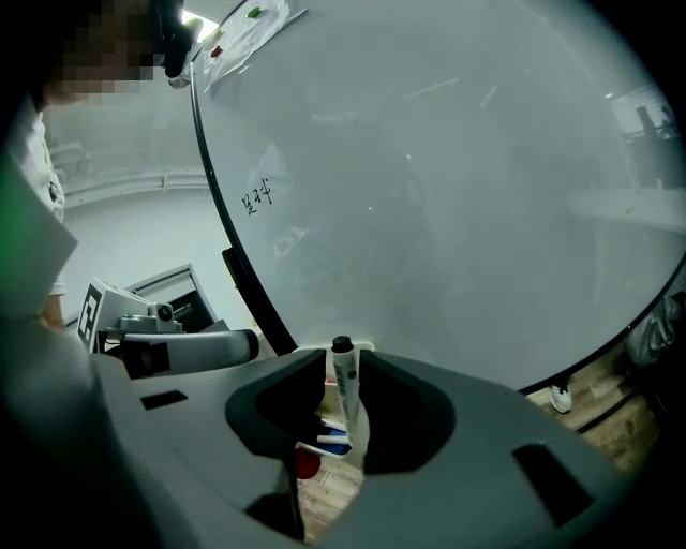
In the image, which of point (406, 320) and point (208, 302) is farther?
point (208, 302)

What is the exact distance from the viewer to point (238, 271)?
19.7 centimetres

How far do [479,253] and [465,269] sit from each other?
0.053 feet

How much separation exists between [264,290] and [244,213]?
0.098 metres

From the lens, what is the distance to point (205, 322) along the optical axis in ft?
5.273

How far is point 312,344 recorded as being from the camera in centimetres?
19.7

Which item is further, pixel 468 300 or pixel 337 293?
pixel 337 293

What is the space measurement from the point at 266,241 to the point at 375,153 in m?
0.140

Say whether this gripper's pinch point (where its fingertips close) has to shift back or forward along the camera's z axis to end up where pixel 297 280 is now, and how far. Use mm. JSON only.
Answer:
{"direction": "forward", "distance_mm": 64}

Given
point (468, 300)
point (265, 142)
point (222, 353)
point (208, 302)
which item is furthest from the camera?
point (208, 302)

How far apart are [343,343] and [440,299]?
0.086 meters

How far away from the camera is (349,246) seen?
13.6 centimetres

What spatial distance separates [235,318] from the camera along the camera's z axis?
5.951ft

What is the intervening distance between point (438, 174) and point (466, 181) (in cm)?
2.1

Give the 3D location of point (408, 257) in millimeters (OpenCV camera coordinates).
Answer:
(52, -11, 121)

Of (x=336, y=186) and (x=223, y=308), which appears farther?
(x=223, y=308)

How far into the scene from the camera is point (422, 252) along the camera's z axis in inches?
4.56

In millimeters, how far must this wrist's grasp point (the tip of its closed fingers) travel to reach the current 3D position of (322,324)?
74

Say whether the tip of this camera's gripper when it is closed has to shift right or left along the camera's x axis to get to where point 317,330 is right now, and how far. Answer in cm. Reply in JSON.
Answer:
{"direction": "left", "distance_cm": 2.2}

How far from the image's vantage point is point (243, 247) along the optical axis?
0.617 ft

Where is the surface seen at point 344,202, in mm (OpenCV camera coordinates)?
(2, -57, 126)

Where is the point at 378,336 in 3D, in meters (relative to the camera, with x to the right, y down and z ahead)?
(0.037, 0.064, 0.155)

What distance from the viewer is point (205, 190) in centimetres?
184.6

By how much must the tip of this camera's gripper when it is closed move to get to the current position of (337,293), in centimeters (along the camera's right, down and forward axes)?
(0.2, -3.3, 5.0)

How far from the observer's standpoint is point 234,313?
182.8cm

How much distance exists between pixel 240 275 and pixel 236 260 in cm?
2.1

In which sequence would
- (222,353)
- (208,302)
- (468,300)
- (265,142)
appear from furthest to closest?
(208,302) → (265,142) → (468,300) → (222,353)
